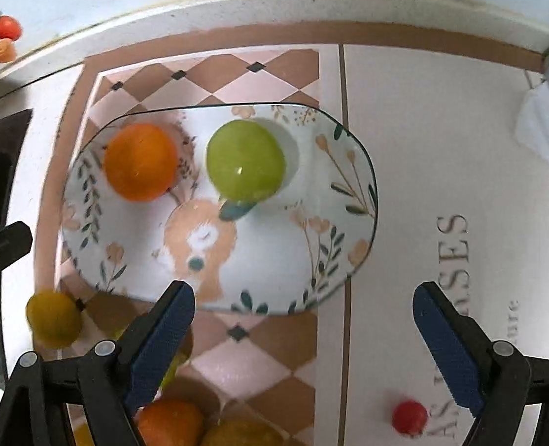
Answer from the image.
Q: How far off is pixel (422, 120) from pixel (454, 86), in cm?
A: roughly 6 cm
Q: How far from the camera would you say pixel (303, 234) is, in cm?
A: roughly 22 cm
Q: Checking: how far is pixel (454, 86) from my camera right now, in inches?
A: roughly 9 in
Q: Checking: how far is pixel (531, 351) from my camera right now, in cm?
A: roughly 18 cm
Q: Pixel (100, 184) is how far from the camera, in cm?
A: roughly 26 cm
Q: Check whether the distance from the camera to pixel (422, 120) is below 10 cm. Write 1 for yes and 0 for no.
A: 0
